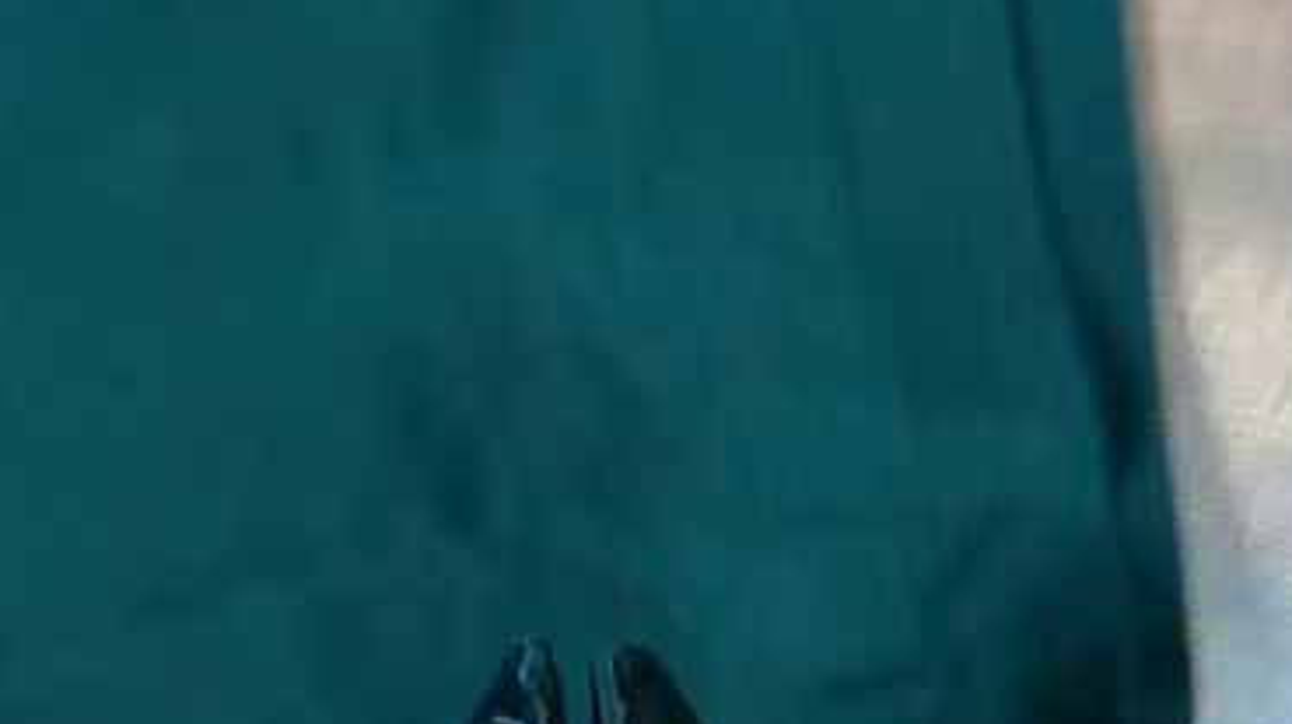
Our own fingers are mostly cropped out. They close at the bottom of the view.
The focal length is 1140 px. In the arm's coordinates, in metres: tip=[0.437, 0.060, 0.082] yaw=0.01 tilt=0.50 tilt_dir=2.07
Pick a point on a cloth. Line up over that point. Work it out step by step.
Cloth: at (320, 183)
Going straight down, the gripper lands at: (748, 499)
Error right in the picture: about -0.078 m
Error up in the picture: about 0.054 m
Picture right, in the arm's axes = (cos(yaw), sin(yaw)) = (cos(0.01), sin(0.01)) = (1.000, 0.010)
Picture up, in the arm's axes = (-sin(yaw), cos(yaw)) = (-0.010, 1.000)
Move = error right * picture right + error up * picture up = -0.078 * (1.000, 0.010) + 0.054 * (-0.010, 1.000) = (-0.079, 0.053) m
Target = tip + move = (0.437, 0.060) + (-0.079, 0.053) = (0.358, 0.113) m
Distance to move = sqrt((-0.079)^2 + 0.053^2) = 0.095 m
Lined up before the move (within 0.02 m)? 0.095 >= 0.02, so no
